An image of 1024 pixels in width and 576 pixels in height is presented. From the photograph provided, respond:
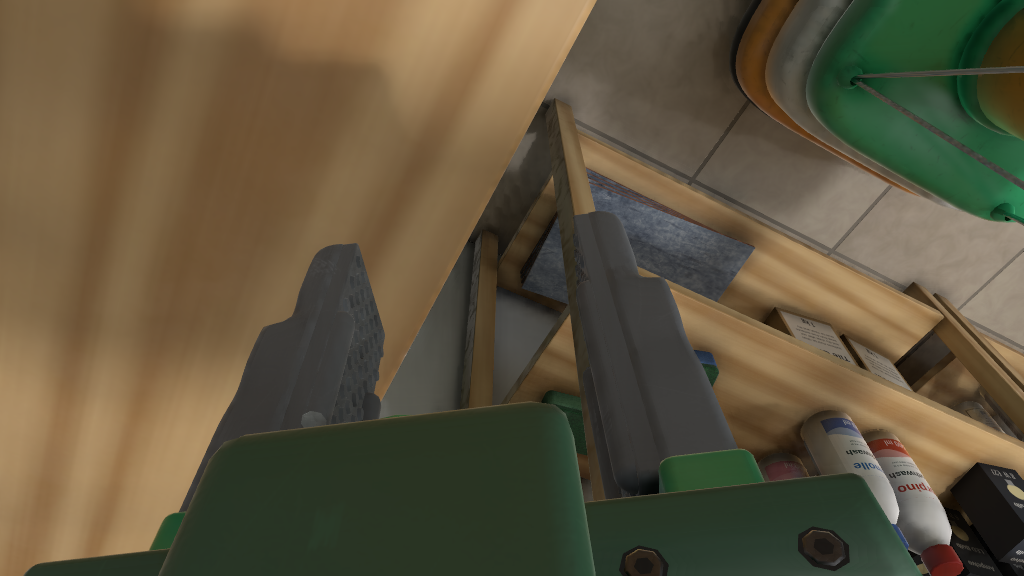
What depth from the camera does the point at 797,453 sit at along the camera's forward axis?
0.87m

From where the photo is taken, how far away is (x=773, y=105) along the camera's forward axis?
3.211 ft

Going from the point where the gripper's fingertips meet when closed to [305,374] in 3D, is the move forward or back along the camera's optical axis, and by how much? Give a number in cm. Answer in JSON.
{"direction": "back", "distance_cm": 4.5}

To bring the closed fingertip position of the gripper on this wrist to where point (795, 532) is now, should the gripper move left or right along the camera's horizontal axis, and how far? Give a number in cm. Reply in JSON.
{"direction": "right", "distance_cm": 3.8}

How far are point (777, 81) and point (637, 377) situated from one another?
2.968ft

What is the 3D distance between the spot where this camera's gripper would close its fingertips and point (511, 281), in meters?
1.01

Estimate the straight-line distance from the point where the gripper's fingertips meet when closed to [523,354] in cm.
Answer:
91.1

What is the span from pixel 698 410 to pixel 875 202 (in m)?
1.31

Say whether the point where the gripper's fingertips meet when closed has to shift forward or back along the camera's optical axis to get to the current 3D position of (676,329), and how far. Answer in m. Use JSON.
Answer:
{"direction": "back", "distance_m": 0.047}

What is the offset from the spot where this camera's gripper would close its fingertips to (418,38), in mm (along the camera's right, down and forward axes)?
(-25, -89, 82)

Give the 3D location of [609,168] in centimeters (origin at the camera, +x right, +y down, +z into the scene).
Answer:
(15.6, -19.1, 105.1)

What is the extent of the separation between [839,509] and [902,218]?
4.497ft

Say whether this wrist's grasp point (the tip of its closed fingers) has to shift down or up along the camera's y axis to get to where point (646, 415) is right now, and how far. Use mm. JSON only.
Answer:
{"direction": "down", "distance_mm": 21}

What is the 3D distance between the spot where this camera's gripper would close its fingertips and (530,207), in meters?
0.96

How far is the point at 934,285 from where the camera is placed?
4.328 ft

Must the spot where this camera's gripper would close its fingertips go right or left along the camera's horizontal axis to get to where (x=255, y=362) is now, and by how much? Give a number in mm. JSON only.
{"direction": "left", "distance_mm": 37}

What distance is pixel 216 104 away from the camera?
0.831ft

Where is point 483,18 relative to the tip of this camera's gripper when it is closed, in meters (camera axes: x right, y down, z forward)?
(-0.001, -0.094, 0.078)

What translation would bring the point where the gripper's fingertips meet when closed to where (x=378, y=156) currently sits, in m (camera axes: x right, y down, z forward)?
(-0.045, -0.051, 0.107)

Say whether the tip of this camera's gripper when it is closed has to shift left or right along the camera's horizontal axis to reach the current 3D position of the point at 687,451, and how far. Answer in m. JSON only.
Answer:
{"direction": "right", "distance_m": 0.033}
